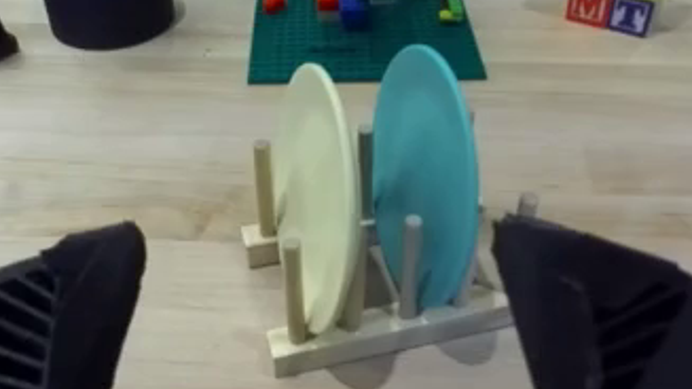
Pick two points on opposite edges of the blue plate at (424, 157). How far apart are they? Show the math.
Actual size ≈ 11.1 cm
Edge pixels: (426, 47), (426, 307)
Apparent size = 307 - 47 = 260 px
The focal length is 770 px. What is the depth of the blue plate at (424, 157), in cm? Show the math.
Depth = focal length · actual size / apparent size = 770 · 11.1 / 260 = 32.9 cm
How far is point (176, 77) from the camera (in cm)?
52.7
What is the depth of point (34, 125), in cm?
48.7
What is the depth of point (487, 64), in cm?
53.3
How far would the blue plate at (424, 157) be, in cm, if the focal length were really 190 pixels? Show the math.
Depth = focal length · actual size / apparent size = 190 · 11.1 / 260 = 8.1 cm
